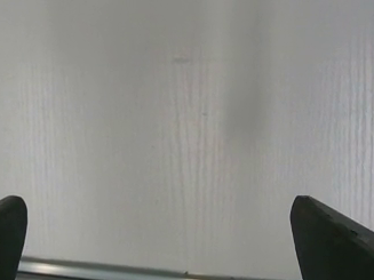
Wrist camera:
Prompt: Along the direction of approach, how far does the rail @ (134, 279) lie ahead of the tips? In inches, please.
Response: ~2.9 inches.

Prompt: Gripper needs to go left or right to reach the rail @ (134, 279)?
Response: Left.

